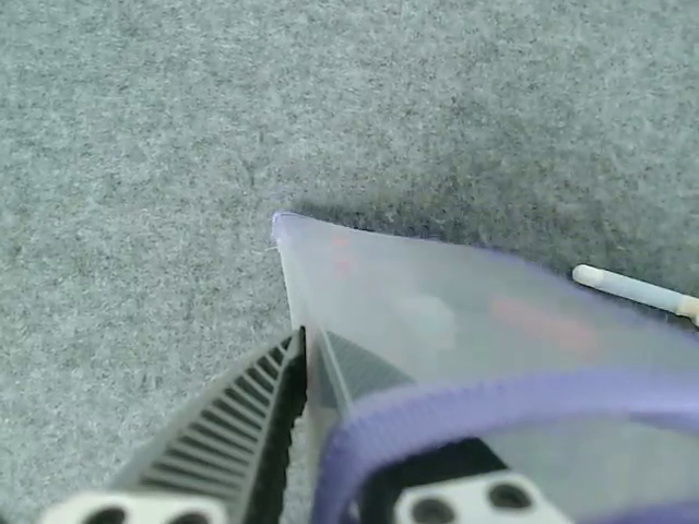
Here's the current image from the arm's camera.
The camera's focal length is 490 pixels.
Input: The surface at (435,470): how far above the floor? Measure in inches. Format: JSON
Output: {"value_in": 8.0}
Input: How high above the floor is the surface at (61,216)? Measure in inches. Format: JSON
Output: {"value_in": 0.0}
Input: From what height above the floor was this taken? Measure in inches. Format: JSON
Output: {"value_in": 11.4}
